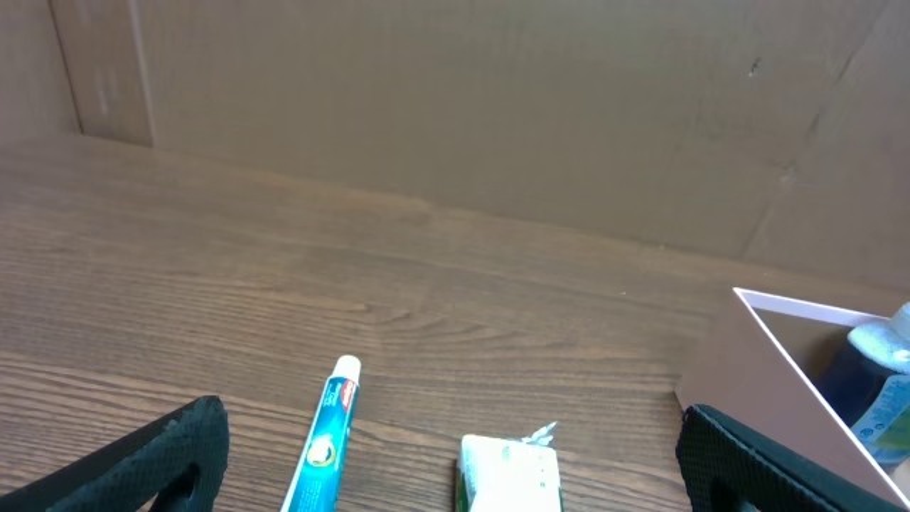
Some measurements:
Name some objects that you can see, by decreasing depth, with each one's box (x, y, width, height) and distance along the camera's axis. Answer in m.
dark blue bottle: [818, 303, 92, 163], 0.299 m
white cardboard box: [675, 289, 235, 219], 0.283 m
white plastic package: [456, 422, 106, 90], 0.248 m
blue toothpaste tube: [280, 356, 81, 156], 0.237 m

